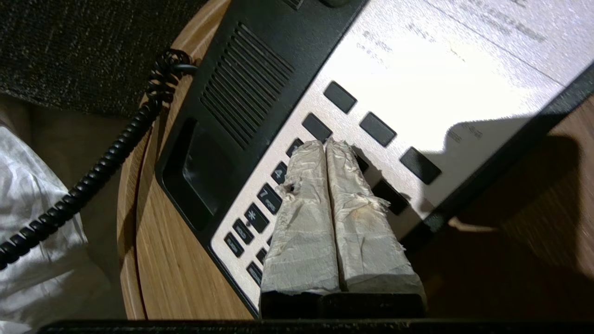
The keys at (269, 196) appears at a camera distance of 15.4 centimetres.
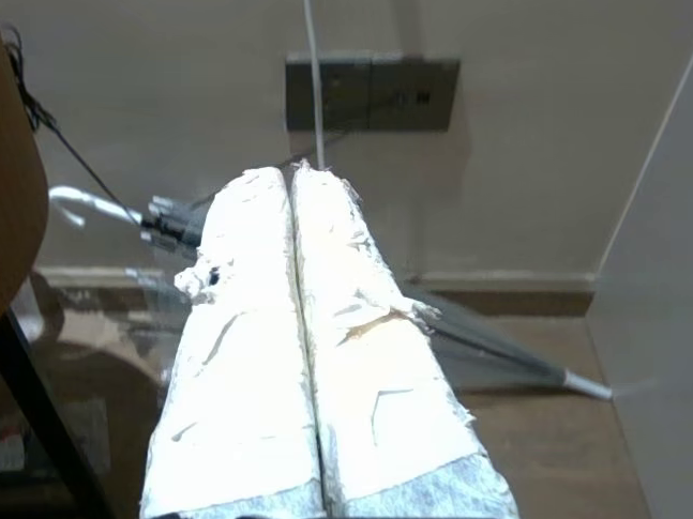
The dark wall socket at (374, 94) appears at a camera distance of 71.8 centimetres.
